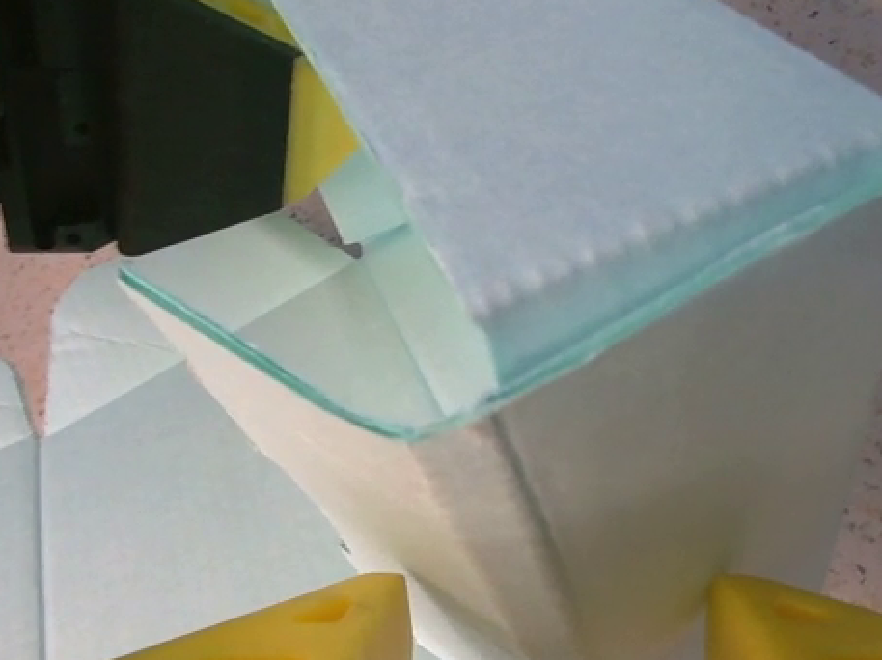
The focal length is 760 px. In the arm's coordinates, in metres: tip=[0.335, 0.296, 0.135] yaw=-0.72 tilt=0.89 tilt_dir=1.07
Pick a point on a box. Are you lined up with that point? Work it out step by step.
Box: at (697, 419)
Where the gripper would land, going straight down: (556, 610)
Offset right in the picture ≈ 0.021 m
Offset up in the picture ≈ 0.013 m
Picture right, in the arm's axes = (cos(yaw), sin(yaw)) = (cos(-0.72), sin(-0.72)) = (0.752, -0.659)
Picture up, in the arm's axes = (-sin(yaw), cos(yaw)) = (0.659, 0.752)
Move = offset right · picture right + offset up · picture up = 0.021 · (0.752, -0.659) + 0.013 · (0.659, 0.752) = (0.024, -0.004) m
Target = tip + move = (0.335, 0.296) + (0.024, -0.004) = (0.359, 0.292) m
Distance to move = √(0.024² + (-0.004)²) = 0.024 m
Lined up (within 0.02 m)? 0.024 ≥ 0.02, so no
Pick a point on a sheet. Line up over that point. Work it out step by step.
Sheet: at (41, 516)
Where the gripper would land, going straight down: (556, 610)
Offset right in the picture ≈ -0.153 m
Offset up in the picture ≈ 0.027 m
Picture right, in the arm's axes = (cos(yaw), sin(yaw)) = (cos(-0.72), sin(-0.72)) = (0.752, -0.659)
Picture up, in the arm's axes = (-sin(yaw), cos(yaw)) = (0.659, 0.752)
Move = offset right · picture right + offset up · picture up = -0.153 · (0.752, -0.659) + 0.027 · (0.659, 0.752) = (-0.097, 0.121) m
Target = tip + move = (0.335, 0.296) + (-0.097, 0.121) = (0.238, 0.417) m
Distance to move = √((-0.097)² + 0.121²) = 0.155 m
Lined up before moving (within 0.02 m)? 0.155 ≥ 0.02, so no
